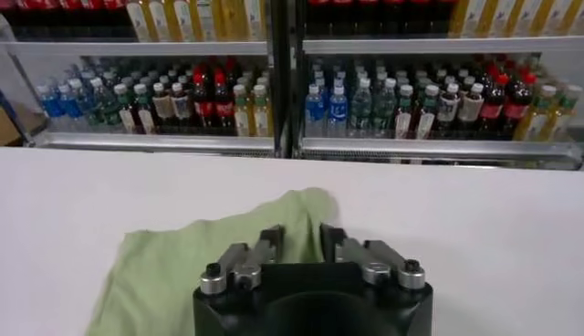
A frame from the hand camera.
From the camera, how far is the point at x=401, y=64 (metres)? Tell me briefly.
About 0.98 meters.
